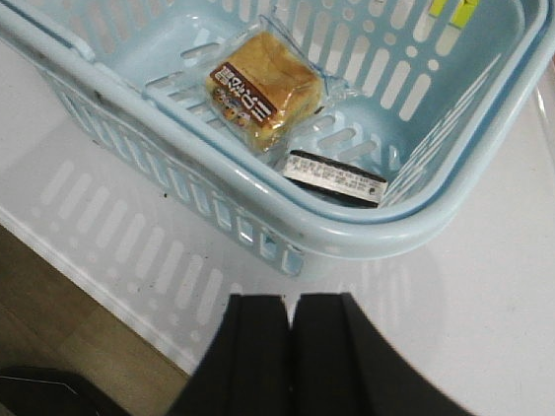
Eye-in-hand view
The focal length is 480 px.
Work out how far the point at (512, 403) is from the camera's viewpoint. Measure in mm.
Approximately 353 mm

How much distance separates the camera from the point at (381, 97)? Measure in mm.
Approximately 411 mm

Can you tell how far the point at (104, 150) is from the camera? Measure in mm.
Approximately 408 mm

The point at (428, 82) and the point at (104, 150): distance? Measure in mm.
Approximately 267 mm

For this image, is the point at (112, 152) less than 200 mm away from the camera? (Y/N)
N

